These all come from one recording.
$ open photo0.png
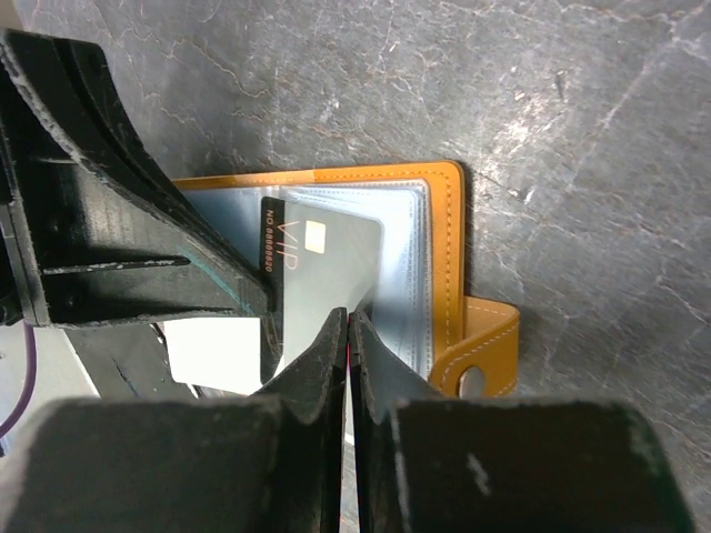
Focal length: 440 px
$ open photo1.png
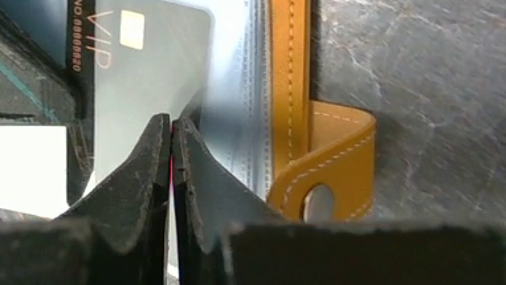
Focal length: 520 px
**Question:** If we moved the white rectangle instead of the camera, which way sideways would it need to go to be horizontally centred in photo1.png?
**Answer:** right

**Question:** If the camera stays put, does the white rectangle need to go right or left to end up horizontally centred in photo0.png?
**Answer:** right

